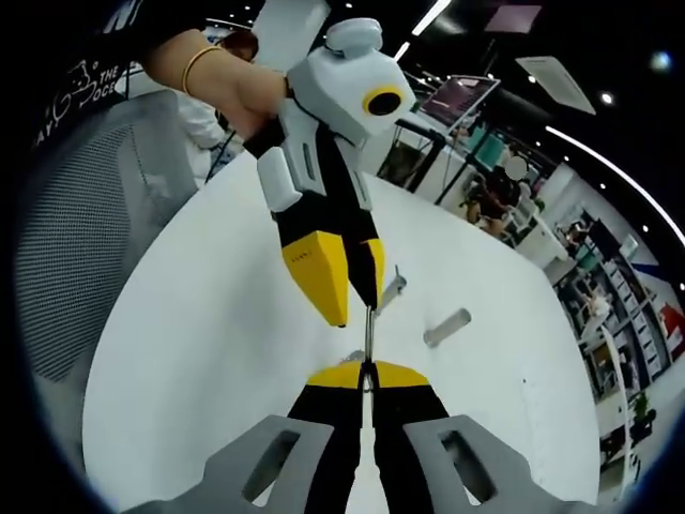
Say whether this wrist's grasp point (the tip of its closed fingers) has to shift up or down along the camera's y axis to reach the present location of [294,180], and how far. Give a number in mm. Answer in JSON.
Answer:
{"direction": "up", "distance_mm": 102}

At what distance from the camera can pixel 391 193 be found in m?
0.511

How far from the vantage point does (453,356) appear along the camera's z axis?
0.860 feet

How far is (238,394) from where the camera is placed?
0.142 m

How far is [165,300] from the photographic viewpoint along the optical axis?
157mm

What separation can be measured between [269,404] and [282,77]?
0.248m

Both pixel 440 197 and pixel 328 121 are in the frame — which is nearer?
pixel 328 121

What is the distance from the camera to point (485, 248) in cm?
55.7

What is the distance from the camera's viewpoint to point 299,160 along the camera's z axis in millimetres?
107

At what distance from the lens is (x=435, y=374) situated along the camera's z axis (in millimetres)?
232

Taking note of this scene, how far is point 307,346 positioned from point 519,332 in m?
0.428

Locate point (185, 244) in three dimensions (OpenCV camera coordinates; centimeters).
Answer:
(-19.7, -1.9, 20.5)

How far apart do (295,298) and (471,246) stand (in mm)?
459

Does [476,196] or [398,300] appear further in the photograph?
[476,196]

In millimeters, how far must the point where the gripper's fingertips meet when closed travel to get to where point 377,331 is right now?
121

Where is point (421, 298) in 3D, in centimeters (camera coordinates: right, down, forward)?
(9.1, 5.3, 31.1)

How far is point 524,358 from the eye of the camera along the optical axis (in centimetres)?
32.1

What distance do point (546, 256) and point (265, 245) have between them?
3.679 metres

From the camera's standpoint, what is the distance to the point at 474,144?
1459 mm

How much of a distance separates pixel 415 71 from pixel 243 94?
17.792ft

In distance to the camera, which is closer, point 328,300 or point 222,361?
point 328,300

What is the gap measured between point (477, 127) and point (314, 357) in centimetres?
196.1

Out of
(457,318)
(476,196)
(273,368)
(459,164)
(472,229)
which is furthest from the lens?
(476,196)

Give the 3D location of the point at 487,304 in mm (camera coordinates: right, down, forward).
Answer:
(251, 84, 378)

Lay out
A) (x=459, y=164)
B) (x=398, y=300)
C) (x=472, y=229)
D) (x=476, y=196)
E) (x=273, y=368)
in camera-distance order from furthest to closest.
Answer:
1. (x=476, y=196)
2. (x=459, y=164)
3. (x=472, y=229)
4. (x=398, y=300)
5. (x=273, y=368)

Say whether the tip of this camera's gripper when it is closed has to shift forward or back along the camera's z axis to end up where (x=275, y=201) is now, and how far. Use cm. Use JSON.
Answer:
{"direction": "back", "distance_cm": 1.8}

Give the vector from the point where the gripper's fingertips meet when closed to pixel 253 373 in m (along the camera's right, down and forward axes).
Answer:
(-0.092, 0.033, 0.035)
